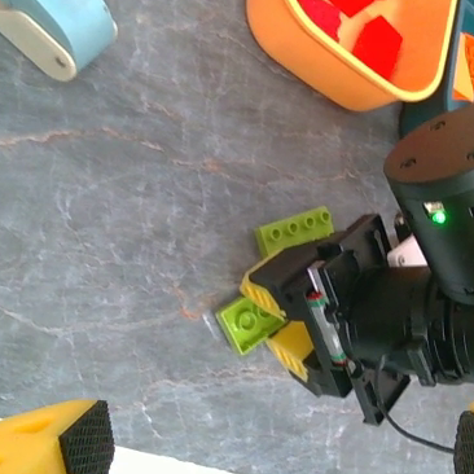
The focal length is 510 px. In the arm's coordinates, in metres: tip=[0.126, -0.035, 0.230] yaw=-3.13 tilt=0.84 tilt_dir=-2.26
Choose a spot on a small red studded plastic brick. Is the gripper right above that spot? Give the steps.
Small red studded plastic brick: pixel (325, 14)
Where the gripper would land: (48, 354)
Offset right in the picture ≈ 0.174 m
Offset up in the picture ≈ 0.243 m
Picture right, in the arm's axes = (cos(yaw), sin(yaw)) = (cos(-3.13), sin(-3.13)) = (-1.000, -0.012)
Picture up, in the arm's axes = (-sin(yaw), cos(yaw)) = (0.012, -1.000)
Move = offset right × picture right + offset up × picture up = 0.174 × (-1.000, -0.012) + 0.243 × (0.012, -1.000) = (-0.171, -0.245) m
Target = tip + move = (0.126, -0.035) + (-0.171, -0.245) = (-0.045, -0.280) m
Length of the move = √((-0.171)² + (-0.245)²) = 0.299 m
Lined up (within 0.02 m)? 0.299 ≥ 0.02, so no
